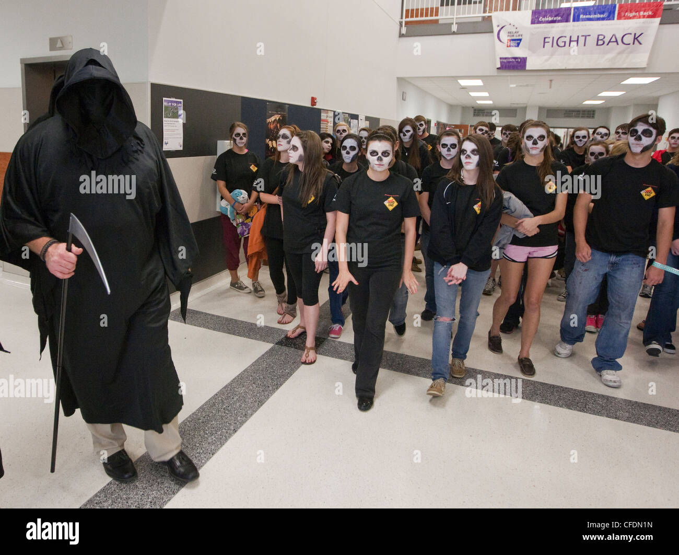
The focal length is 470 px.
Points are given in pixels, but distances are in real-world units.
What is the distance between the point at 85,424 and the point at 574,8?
852 cm

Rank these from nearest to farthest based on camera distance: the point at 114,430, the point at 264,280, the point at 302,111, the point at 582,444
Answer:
the point at 114,430 → the point at 582,444 → the point at 264,280 → the point at 302,111

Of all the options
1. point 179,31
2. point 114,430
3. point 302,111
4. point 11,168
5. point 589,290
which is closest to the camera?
point 11,168

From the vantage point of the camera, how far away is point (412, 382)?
3002mm

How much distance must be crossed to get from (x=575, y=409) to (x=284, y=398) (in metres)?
1.70

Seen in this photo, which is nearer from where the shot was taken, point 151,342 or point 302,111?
point 151,342

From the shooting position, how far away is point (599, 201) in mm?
2945

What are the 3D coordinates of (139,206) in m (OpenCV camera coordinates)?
(-0.75, -0.27, 1.76)

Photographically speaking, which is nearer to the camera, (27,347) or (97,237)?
(97,237)

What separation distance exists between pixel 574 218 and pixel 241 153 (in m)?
2.85

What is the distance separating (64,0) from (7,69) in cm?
98

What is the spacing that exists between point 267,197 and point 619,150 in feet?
8.18

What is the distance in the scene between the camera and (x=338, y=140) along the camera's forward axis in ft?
15.7

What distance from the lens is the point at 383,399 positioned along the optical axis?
9.11 ft

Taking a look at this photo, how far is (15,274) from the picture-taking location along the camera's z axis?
14.5 feet

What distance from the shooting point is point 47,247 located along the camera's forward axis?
5.34 feet

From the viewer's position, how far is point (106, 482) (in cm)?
201

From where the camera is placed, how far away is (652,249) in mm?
3312

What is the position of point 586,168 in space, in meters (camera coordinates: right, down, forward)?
(1.59, -0.70, 3.02)

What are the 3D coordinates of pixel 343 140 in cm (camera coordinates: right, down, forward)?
(3, -104, 356)

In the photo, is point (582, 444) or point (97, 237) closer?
point (97, 237)

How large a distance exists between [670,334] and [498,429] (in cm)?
230

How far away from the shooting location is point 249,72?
476 cm
